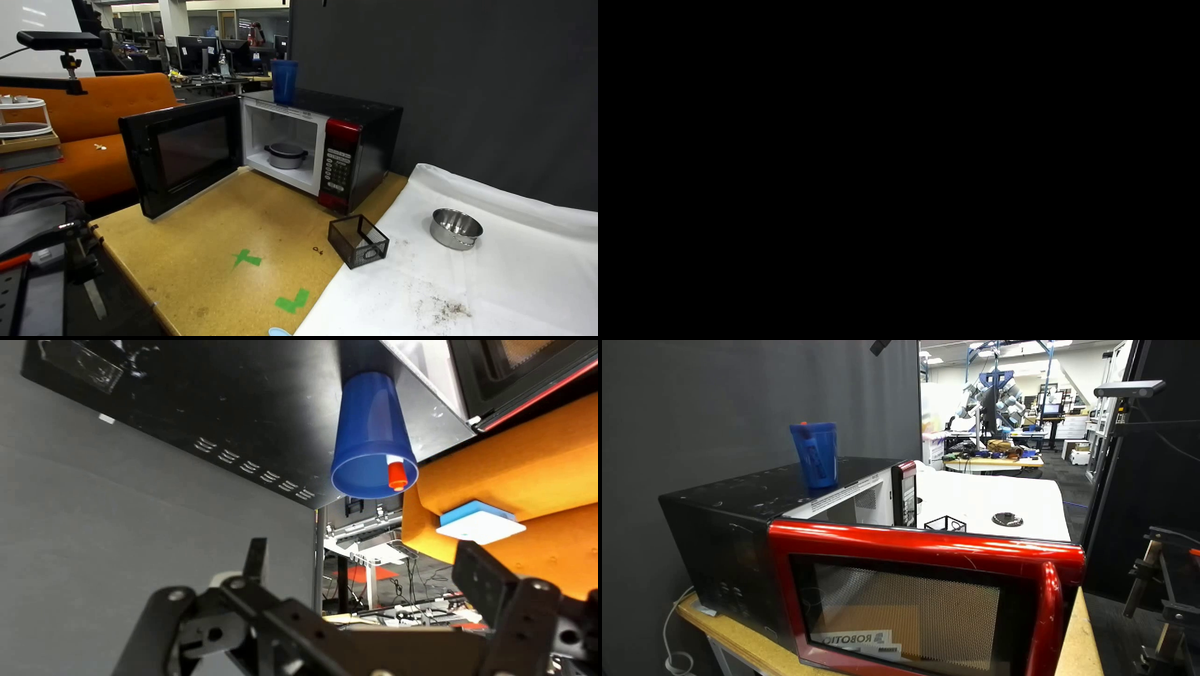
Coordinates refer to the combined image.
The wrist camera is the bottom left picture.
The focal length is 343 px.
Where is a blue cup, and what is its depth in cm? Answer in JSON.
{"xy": [369, 421], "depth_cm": 33.4}
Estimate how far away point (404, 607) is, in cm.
348.8
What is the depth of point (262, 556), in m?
0.137
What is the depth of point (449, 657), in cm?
8.6
